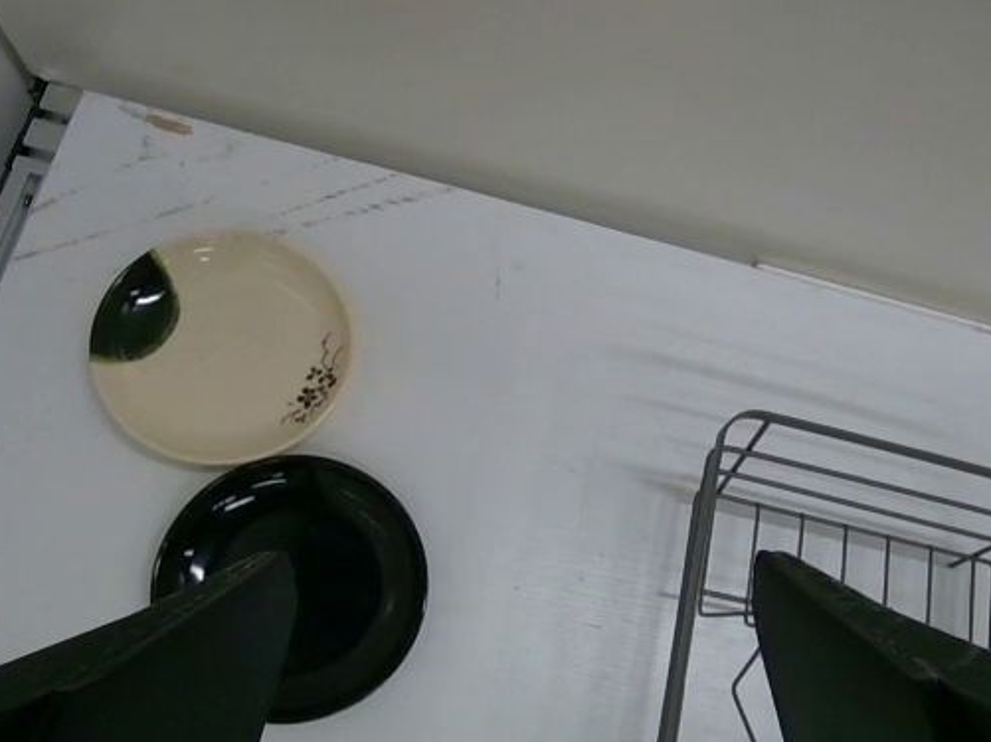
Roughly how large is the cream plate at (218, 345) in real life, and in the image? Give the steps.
Physical size ≈ 15.0 cm
Edges: (90, 348), (351, 348)
Size in the image = 351 - 90 = 261 px
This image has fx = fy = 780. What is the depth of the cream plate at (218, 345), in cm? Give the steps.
Depth = focal length · physical size / size in the image = 780 · 15.0 / 261 = 44.8 cm
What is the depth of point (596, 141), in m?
0.482
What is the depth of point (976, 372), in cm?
56.5
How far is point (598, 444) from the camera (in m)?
0.501
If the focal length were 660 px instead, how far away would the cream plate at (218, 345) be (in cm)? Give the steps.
Depth = focal length · physical size / size in the image = 660 · 15.0 / 261 = 37.9 cm
